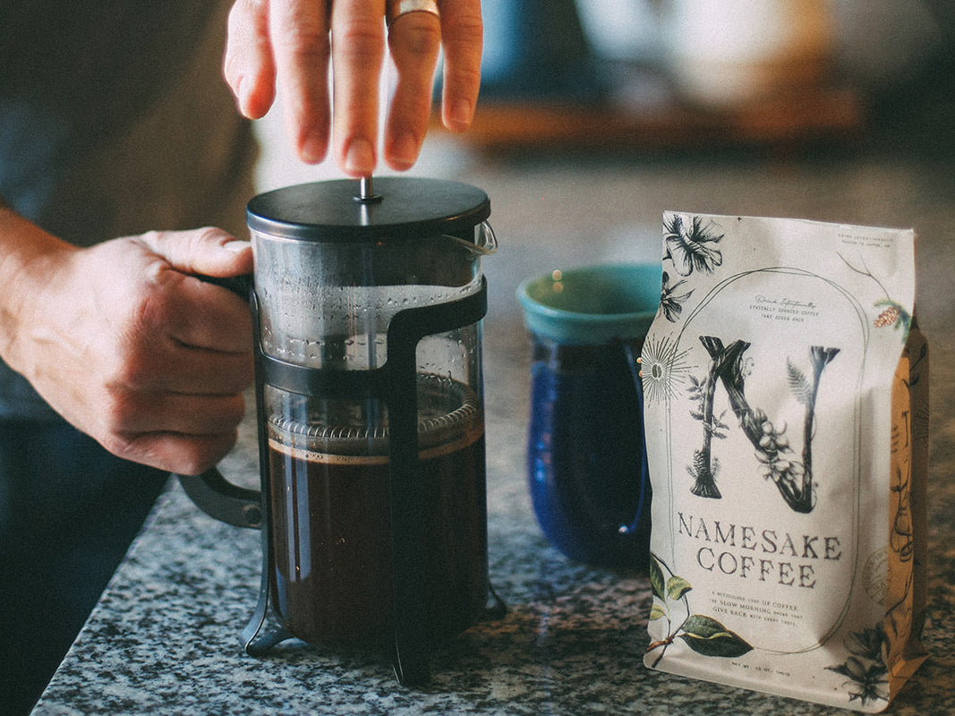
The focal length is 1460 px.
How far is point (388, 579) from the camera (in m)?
0.60
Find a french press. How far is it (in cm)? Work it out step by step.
Pixel: (367, 414)
Endpoints: (362, 643), (370, 182)
Apparent span = √((370 - 362)² + (643 - 182)²) = 461 px
Real span ≈ 19.1 cm
Distance = focal length × real span / apparent span = 1460 × 19.1 / 461 = 60.5 cm
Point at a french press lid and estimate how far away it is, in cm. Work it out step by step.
Pixel: (369, 209)
Endpoints: (246, 213), (489, 208)
Apparent span = √((489 - 246)² + (213 - 208)²) = 243 px
Real span ≈ 9.8 cm
Distance = focal length × real span / apparent span = 1460 × 9.8 / 243 = 58.9 cm
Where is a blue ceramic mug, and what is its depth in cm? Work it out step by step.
Pixel: (589, 410)
Endpoints: (589, 267), (592, 564)
Apparent span = √((592 - 589)² + (564 - 267)²) = 297 px
Real span ≈ 13.8 cm
Distance = focal length × real span / apparent span = 1460 × 13.8 / 297 = 67.8 cm
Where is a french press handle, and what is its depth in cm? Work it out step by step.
Pixel: (213, 481)
Endpoints: (225, 520), (232, 276)
Apparent span = √((232 - 225)² + (520 - 276)²) = 244 px
Real span ≈ 11.1 cm
Distance = focal length × real span / apparent span = 1460 × 11.1 / 244 = 66.4 cm
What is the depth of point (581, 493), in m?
0.67
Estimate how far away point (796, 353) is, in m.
0.57
